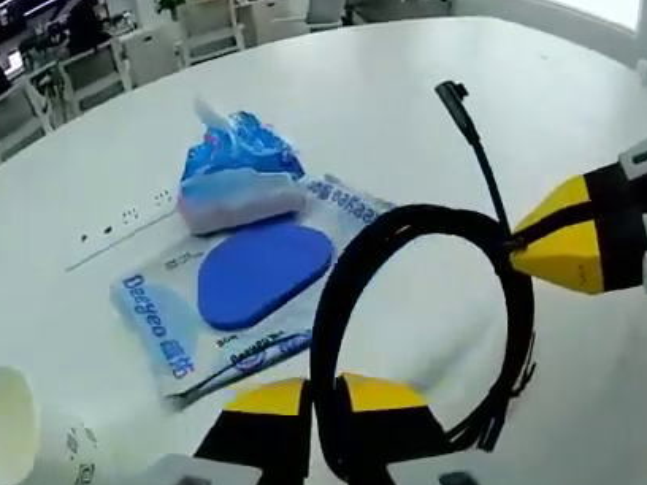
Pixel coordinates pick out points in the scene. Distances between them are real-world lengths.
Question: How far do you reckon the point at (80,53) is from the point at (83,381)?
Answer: Roughly 2681 millimetres

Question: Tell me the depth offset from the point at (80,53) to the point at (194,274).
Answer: Roughly -1451 millimetres

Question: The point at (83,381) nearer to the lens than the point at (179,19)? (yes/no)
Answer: Yes

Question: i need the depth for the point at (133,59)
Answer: Roughly 2381 millimetres

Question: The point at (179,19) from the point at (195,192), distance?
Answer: Roughly 2937 millimetres

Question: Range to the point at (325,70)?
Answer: Roughly 613 millimetres

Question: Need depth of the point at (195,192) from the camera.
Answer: Roughly 260 millimetres

